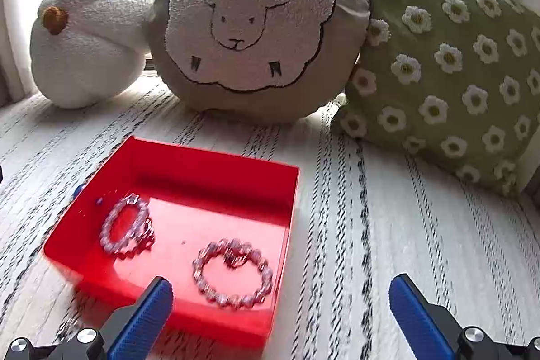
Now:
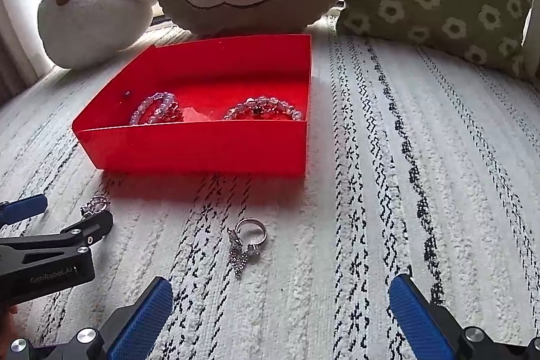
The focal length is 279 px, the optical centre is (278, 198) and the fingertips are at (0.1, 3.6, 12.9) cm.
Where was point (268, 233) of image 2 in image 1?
out of view
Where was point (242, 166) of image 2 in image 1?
[207, 332]
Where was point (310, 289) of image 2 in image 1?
out of view
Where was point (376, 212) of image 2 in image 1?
out of view
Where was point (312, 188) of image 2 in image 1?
out of view
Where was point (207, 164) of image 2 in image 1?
[174, 318]
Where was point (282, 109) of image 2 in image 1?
[254, 261]
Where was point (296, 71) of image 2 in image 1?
[279, 203]
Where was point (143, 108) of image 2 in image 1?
[115, 214]
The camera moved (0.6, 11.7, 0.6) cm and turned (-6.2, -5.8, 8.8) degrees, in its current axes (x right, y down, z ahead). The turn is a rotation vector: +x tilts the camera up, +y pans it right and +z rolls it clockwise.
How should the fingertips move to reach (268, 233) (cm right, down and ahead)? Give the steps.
In image 1: out of view, so can't triangulate
Depth ≈ 18.3 cm
Right of the camera = (x − centre x) × depth ÷ focal length = (268 − 278) × 18.3 ÷ 279 = -0.7 cm
Down from the camera = (y − centre y) × depth ÷ focal length = (233 − 198) × 18.3 ÷ 279 = 2.3 cm
From the fingertips = (right, down, depth) − fingertips = (-0.7, 2.3, 18.3) − (0.1, 3.6, 12.9) = (-0.8, -1.3, 5.4) cm
Would closing now pinch that exact spot? no
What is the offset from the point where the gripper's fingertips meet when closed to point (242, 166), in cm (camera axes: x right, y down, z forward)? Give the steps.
In image 1: (207, 332)
Lens distortion: too large to triangulate
Depth ≈ 20.8 cm
Right of the camera = (x − centre x) × depth ÷ focal length = (242 − 278) × 20.8 ÷ 279 = -2.7 cm
Down from the camera = (y − centre y) × depth ÷ focal length = (166 − 198) × 20.8 ÷ 279 = -2.4 cm
From the fingertips = (right, down, depth) − fingertips = (-2.7, -2.4, 20.8) − (0.1, 3.6, 12.9) = (-2.8, -6.0, 7.9) cm
Would closing now pinch that exact spot? no
